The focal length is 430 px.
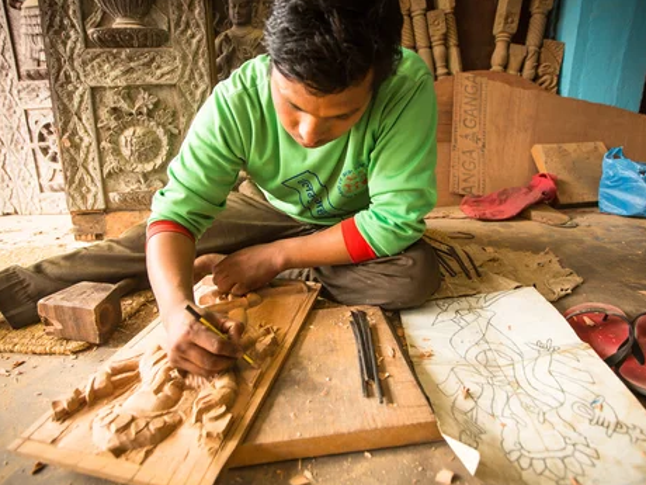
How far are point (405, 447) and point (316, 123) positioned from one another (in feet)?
2.85

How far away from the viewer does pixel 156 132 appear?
2895 millimetres

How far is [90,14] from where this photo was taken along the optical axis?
270 cm

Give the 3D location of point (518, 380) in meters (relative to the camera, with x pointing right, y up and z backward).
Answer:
(0.60, -0.42, -1.31)

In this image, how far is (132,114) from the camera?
2.86 meters

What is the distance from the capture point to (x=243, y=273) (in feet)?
5.26

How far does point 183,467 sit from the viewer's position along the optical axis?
0.95 metres

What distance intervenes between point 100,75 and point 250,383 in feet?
8.03

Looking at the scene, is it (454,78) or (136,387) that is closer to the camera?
(136,387)

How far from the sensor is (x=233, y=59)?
2973 millimetres

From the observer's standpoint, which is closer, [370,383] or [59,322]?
[370,383]

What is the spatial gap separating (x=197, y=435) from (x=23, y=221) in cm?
333

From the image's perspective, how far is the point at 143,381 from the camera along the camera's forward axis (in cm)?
118

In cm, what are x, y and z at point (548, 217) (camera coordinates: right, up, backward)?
(150, 17, -283)

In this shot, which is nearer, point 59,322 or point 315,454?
point 315,454

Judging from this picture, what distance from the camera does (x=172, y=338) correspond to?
1.11 m

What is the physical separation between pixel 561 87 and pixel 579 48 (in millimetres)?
321

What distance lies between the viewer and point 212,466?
3.10 ft

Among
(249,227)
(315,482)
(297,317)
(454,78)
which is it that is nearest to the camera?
(315,482)

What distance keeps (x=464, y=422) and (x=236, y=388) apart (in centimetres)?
61

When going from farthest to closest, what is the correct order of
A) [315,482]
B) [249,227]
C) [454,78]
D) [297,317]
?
[454,78] → [249,227] → [297,317] → [315,482]

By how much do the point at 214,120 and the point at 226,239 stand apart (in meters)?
0.60

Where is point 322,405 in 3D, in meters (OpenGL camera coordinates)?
(0.00, -0.44, -1.16)
